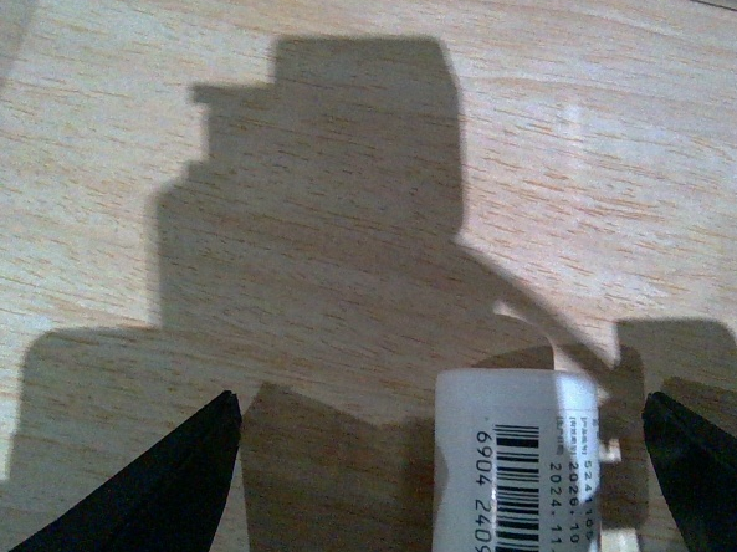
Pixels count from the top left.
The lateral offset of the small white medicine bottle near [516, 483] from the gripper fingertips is 1 cm to the right.
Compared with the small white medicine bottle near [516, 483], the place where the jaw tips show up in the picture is higher.
